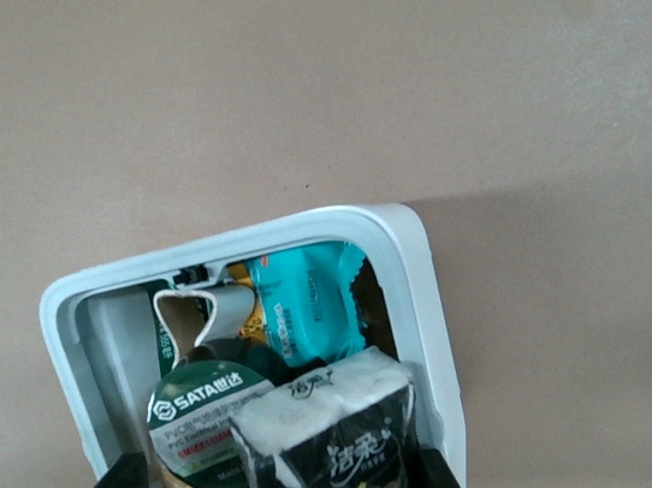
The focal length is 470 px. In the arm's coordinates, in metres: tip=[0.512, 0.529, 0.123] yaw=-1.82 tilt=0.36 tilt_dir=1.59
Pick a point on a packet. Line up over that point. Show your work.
Packet: pixel (327, 444)
Going straight down, the gripper lands at: (282, 459)
Offset right in the picture ≈ 0.024 m
Offset up in the picture ≈ 0.023 m
Picture right, in the arm's axes = (cos(yaw), sin(yaw)) = (cos(-1.82), sin(-1.82)) = (-0.247, -0.969)
Picture up, in the arm's axes = (-sin(yaw), cos(yaw)) = (0.969, -0.247)
Move = offset right × picture right + offset up × picture up = 0.024 × (-0.247, -0.969) + 0.023 × (0.969, -0.247) = (0.016, -0.029) m
New position = tip + move = (0.512, 0.529) + (0.016, -0.029) = (0.528, 0.500) m
Length of the move = √(0.016² + (-0.029)²) = 0.033 m
Lined up before the move (within 0.02 m)? 0.033 ≥ 0.02, so no
